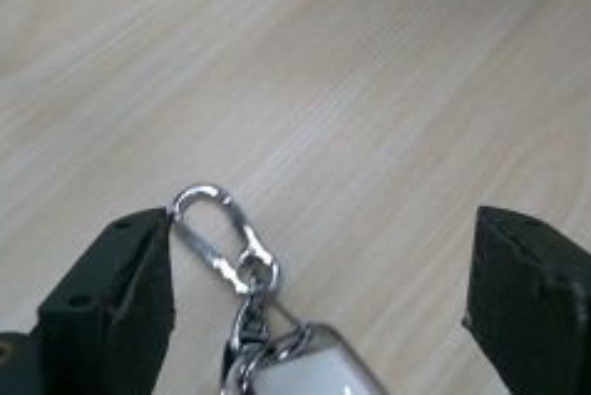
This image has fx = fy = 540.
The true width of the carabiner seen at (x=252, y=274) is 1.9 centimetres.
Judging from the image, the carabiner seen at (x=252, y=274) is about 4.6 centimetres long.
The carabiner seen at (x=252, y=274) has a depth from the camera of 17.8 centimetres.
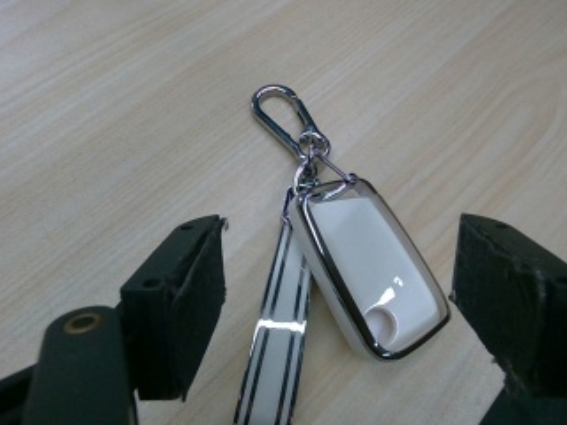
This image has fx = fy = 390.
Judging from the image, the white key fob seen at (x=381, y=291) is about 6.6 centimetres long.
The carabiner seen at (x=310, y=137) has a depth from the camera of 17.0 centimetres.
